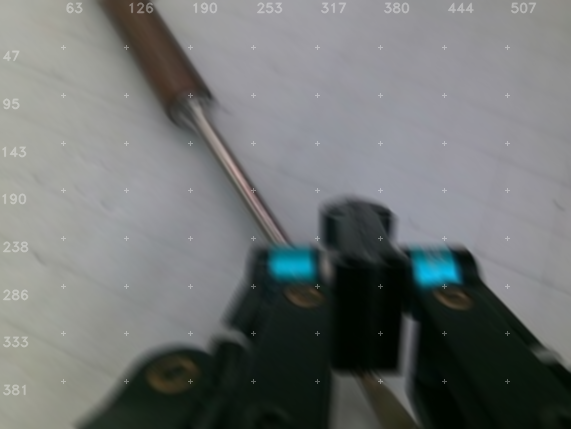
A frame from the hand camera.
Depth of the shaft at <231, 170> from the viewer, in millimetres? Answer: 129 millimeters
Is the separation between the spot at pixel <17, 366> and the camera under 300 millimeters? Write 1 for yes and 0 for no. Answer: 1
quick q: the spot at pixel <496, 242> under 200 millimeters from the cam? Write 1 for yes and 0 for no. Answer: 1
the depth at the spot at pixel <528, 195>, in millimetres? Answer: 132 millimeters
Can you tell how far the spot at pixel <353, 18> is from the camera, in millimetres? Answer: 163 millimeters
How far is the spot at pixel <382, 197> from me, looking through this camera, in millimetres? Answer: 132 millimeters
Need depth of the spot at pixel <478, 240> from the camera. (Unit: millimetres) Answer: 126 millimeters
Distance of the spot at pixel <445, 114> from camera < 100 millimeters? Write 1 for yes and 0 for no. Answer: 0
